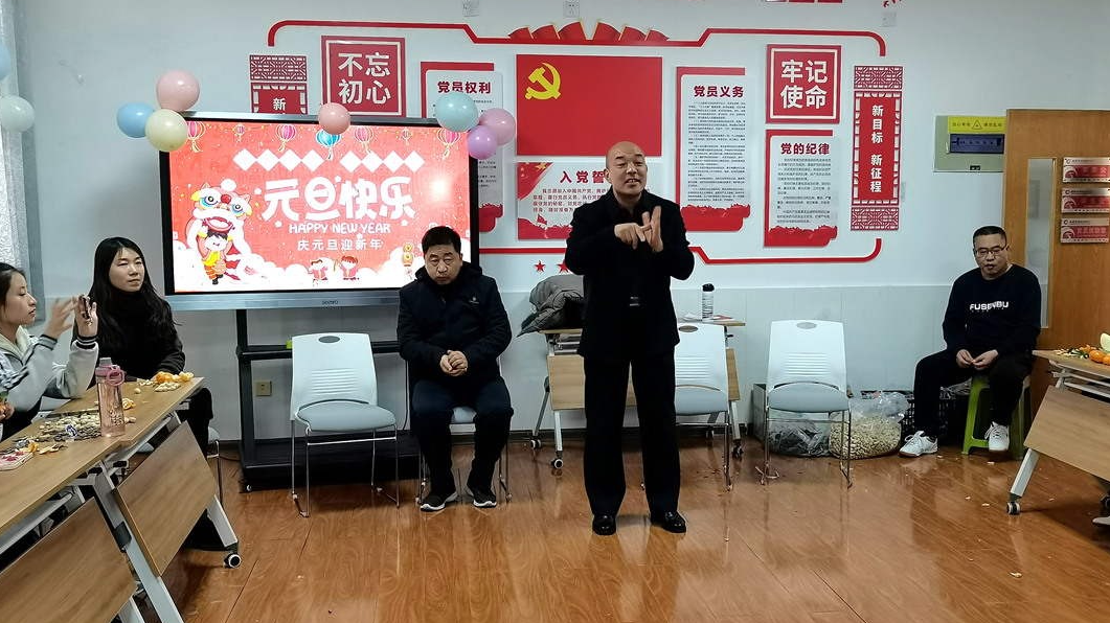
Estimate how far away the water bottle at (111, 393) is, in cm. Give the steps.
Endpoints: (107, 359), (108, 437)
Real size: about 23.4 cm
Size in pixels = sqrt((108 - 107)^2 + (437 - 359)^2) = 78 px
Focal length: about 1180 px
Depth = focal length * real size / size in pixels = 1180 * 23.4 / 78 = 354.0 cm
